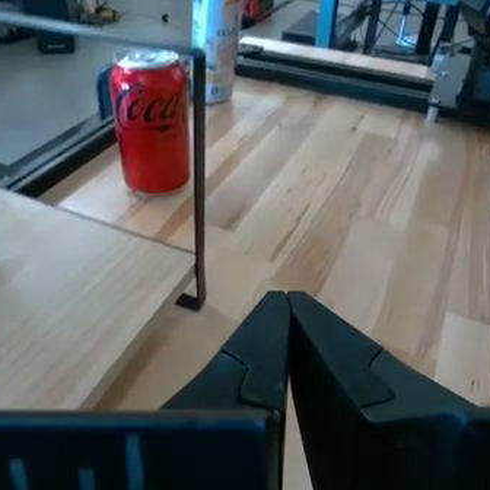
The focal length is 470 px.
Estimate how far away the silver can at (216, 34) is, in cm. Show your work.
Physical span ≈ 5.7 cm
Opposite edges: (191, 33), (237, 36)
Span in the image = sqrt((237 - 191)^2 + (36 - 33)^2) = 46 px
Depth = focal length * physical span / span in the image = 470 * 5.7 / 46 = 58.2 cm
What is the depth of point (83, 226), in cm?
33.5
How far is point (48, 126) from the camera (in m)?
2.545
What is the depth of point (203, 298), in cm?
33.9
